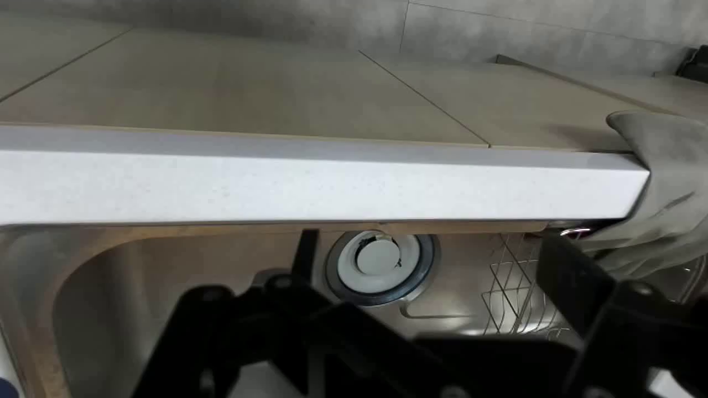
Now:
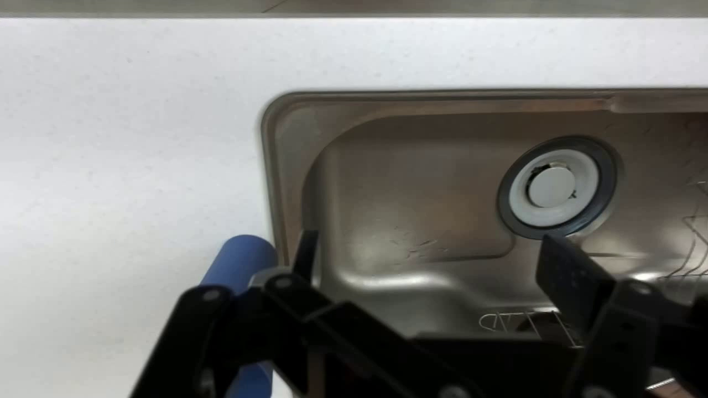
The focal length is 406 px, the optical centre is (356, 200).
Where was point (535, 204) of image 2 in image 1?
[363, 272]
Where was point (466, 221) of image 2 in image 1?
hidden
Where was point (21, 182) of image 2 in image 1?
out of view
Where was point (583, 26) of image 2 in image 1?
[339, 169]
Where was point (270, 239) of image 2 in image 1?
[5, 373]
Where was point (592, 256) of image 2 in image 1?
[417, 318]
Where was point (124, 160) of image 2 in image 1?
out of view
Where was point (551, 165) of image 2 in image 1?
[377, 237]
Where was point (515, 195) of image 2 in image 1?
[344, 264]
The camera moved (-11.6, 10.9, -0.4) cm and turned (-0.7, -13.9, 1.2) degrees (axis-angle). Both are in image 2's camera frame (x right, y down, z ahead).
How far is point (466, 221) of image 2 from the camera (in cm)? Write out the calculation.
In image 1: hidden, so can't triangulate
Depth ≈ 66.5 cm
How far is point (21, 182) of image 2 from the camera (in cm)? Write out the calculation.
In image 1: out of view, so can't triangulate
Depth ≈ 37.0 cm
